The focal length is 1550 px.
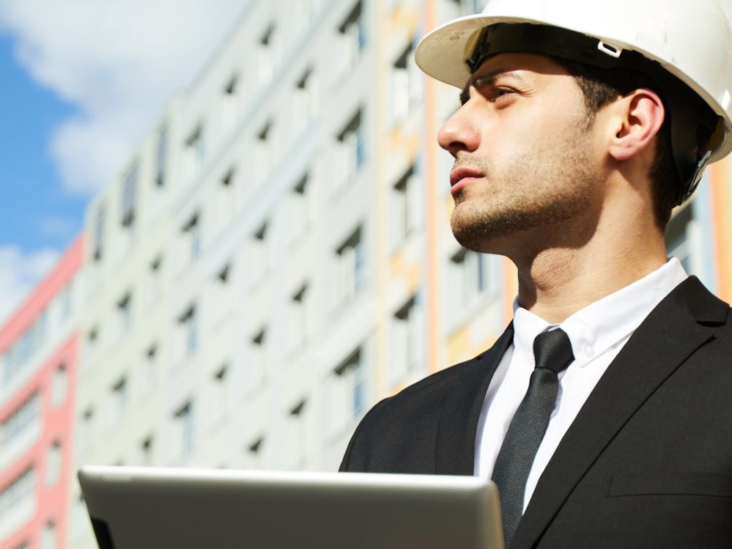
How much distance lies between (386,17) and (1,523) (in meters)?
28.8

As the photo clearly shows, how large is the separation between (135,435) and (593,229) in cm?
4441

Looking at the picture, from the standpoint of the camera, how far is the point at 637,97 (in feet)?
10.8

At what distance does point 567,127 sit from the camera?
324 cm

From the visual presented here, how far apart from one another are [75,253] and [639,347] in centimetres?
5437

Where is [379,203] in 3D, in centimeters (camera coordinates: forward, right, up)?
(3411, 28, 154)

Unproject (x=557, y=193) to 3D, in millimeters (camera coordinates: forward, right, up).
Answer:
(3204, 394, 164)

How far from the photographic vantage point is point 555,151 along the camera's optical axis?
3226 millimetres

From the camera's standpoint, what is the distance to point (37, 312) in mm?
57954

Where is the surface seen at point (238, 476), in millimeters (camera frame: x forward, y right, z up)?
(1832, -152, -240)

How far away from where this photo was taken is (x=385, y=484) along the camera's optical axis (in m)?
1.76

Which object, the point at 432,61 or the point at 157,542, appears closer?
the point at 157,542

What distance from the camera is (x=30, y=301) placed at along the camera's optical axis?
59.1 meters

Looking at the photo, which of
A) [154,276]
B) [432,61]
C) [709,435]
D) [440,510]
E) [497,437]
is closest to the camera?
[440,510]

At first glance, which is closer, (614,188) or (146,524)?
(146,524)

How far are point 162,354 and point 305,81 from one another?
33.0 feet

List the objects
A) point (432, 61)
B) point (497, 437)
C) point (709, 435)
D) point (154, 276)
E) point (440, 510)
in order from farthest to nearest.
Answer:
point (154, 276) > point (432, 61) > point (497, 437) > point (709, 435) > point (440, 510)

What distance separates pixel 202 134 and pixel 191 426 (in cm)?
957

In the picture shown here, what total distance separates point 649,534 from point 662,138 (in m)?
1.21

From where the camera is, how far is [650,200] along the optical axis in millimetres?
3315

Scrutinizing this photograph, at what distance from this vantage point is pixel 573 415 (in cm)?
278

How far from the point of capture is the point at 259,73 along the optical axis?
43796 mm
